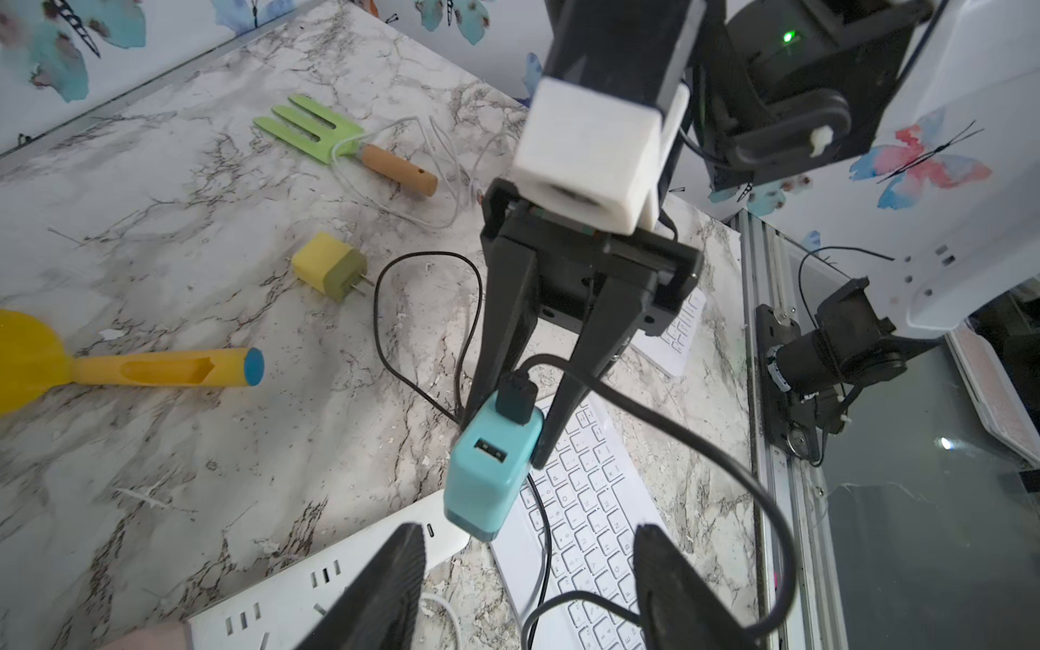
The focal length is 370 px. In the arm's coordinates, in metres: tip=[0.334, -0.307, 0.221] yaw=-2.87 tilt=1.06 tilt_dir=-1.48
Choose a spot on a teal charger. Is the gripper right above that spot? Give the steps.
Teal charger: at (489, 467)
Spot straight below the gripper: (437, 562)
Offset right in the image: about -0.003 m
Offset up in the image: about 0.023 m
Image right, in the arm's axes = (cos(yaw), sin(yaw)) = (cos(-2.87), sin(-2.87)) = (-0.963, -0.268)
Image up, in the arm's axes = (-sin(yaw), cos(yaw)) = (0.268, -0.963)
Move = offset right * image right + offset up * image up = -0.003 * (-0.963, -0.268) + 0.023 * (0.268, -0.963) = (0.009, -0.021) m
Target = tip + move = (0.334, -0.307) + (0.009, -0.021) = (0.343, -0.328) m
Distance to move = sqrt(0.009^2 + (-0.021)^2) = 0.023 m
Lined up (within 0.02 m)? 0.023 >= 0.02, so no
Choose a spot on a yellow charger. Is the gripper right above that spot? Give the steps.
Yellow charger: at (329, 270)
Spot straight below the gripper: (437, 562)
Offset right in the image: about -0.117 m
Offset up in the image: about 0.196 m
Image right, in the arm's axes = (cos(yaw), sin(yaw)) = (cos(-2.87), sin(-2.87)) = (-0.963, -0.268)
Image up, in the arm's axes = (-sin(yaw), cos(yaw)) = (0.268, -0.963)
Move = offset right * image right + offset up * image up = -0.117 * (-0.963, -0.268) + 0.196 * (0.268, -0.963) = (0.165, -0.157) m
Target = tip + move = (0.334, -0.307) + (0.165, -0.157) = (0.499, -0.464) m
Distance to move = sqrt(0.165^2 + (-0.157)^2) = 0.228 m
Lined up (within 0.02 m)? 0.228 >= 0.02, so no
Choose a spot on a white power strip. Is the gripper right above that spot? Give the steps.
White power strip: at (281, 602)
Spot straight below the gripper: (437, 562)
Offset right in the image: about -0.087 m
Offset up in the image: about -0.019 m
Image right, in the arm's axes = (cos(yaw), sin(yaw)) = (cos(-2.87), sin(-2.87)) = (-0.963, -0.268)
Image up, in the arm's axes = (-sin(yaw), cos(yaw)) = (0.268, -0.963)
Move = offset right * image right + offset up * image up = -0.087 * (-0.963, -0.268) + (-0.019) * (0.268, -0.963) = (0.079, 0.042) m
Target = tip + move = (0.334, -0.307) + (0.079, 0.042) = (0.413, -0.265) m
Distance to move = sqrt(0.079^2 + 0.042^2) = 0.089 m
Lined up (within 0.02 m)? 0.089 >= 0.02, so no
